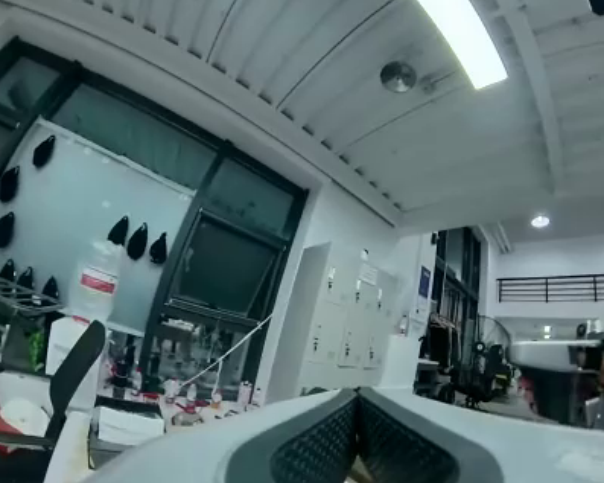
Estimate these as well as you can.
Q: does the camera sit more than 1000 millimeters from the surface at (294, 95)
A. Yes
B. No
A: A
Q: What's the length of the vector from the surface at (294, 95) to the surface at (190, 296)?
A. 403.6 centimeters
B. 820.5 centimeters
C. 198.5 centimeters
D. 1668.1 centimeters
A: C
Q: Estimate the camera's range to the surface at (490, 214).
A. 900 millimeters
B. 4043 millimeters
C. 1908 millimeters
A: C
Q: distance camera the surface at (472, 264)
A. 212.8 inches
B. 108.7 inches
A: A
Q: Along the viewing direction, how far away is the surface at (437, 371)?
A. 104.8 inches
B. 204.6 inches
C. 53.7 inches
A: A
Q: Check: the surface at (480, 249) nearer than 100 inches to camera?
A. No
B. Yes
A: A
